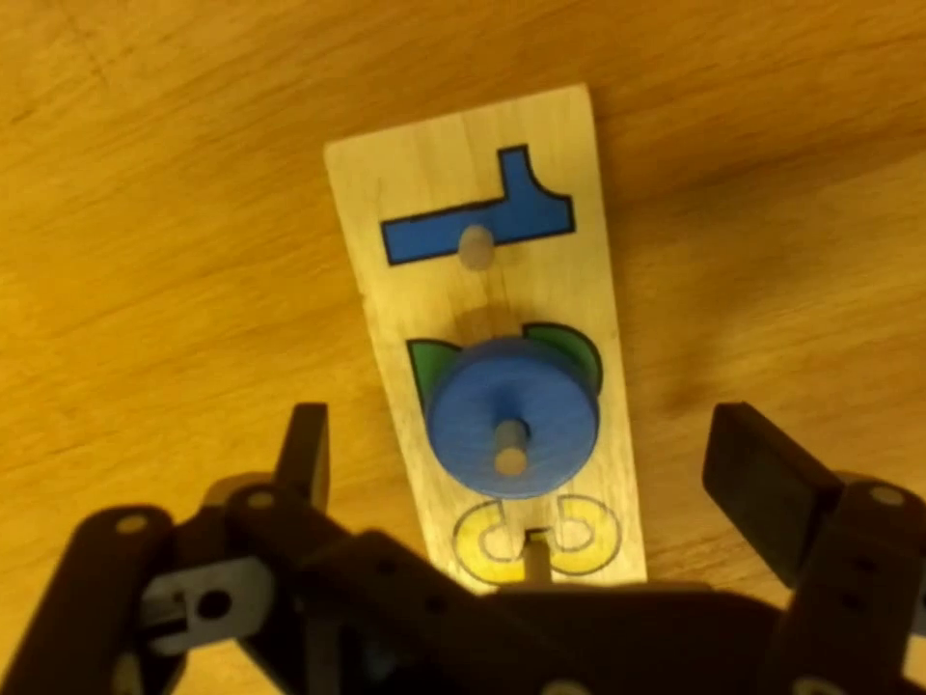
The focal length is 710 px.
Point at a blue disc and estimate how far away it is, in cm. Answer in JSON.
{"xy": [512, 379], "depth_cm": 15.8}
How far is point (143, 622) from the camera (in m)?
0.093
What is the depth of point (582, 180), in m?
0.149
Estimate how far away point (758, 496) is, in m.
0.140
